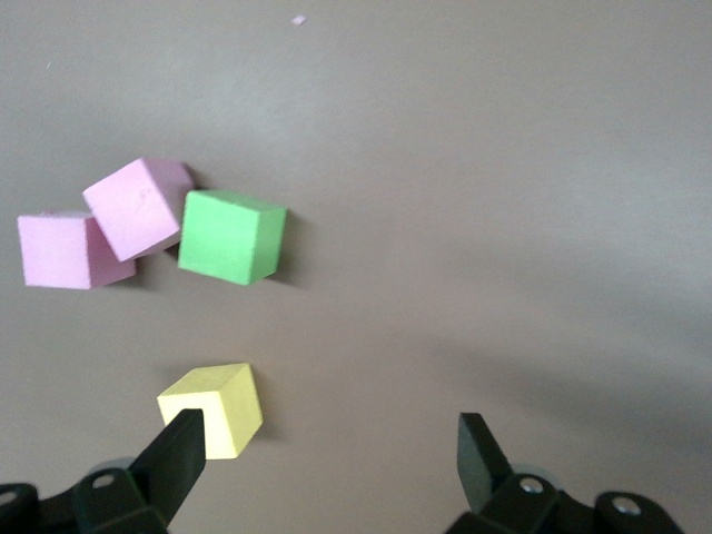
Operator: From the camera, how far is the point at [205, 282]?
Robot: 40.4cm or so.
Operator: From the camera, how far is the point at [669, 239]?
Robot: 33.8cm or so.
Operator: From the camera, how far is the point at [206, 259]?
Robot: 33.4cm or so.
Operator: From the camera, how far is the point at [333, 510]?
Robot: 43.1cm or so.
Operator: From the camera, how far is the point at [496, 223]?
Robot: 35.5cm or so.
